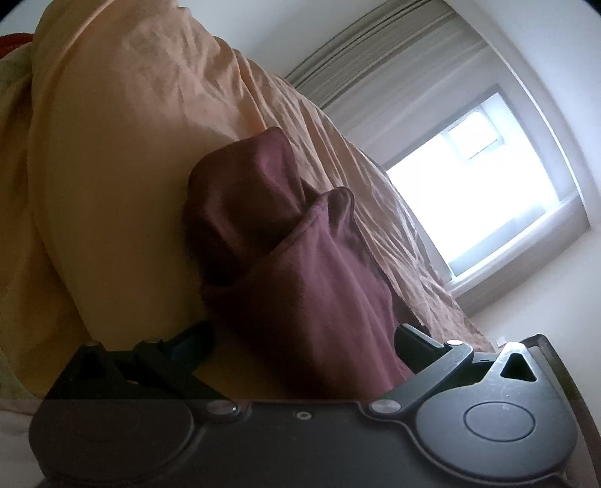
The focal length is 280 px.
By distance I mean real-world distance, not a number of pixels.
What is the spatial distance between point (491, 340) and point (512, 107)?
240.4cm

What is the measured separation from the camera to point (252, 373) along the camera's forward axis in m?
0.14

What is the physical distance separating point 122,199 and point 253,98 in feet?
0.98

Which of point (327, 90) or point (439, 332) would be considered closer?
point (439, 332)

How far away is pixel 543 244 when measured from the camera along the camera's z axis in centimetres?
221.5

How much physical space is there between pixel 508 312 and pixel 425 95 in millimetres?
2318

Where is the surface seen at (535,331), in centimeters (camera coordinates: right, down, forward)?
(201.0, 61.8, 178.0)

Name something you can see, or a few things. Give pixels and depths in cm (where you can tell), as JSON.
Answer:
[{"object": "orange bedspread", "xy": [124, 162], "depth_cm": 13.3}, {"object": "dark maroon garment", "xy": [292, 271]}]

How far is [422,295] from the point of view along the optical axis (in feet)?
1.77

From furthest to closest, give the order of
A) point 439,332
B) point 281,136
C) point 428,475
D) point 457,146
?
point 457,146
point 439,332
point 281,136
point 428,475

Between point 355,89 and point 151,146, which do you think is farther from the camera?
point 355,89

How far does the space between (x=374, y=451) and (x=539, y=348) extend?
7.521 ft

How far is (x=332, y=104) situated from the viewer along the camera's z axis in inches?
96.25

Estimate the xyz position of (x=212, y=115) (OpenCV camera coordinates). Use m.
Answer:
(-0.090, -0.142, 0.237)

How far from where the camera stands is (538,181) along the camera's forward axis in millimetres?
2398

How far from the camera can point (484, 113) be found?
2.59 meters

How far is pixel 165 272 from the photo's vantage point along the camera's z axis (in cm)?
13.5

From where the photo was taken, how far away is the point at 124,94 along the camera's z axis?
145 millimetres
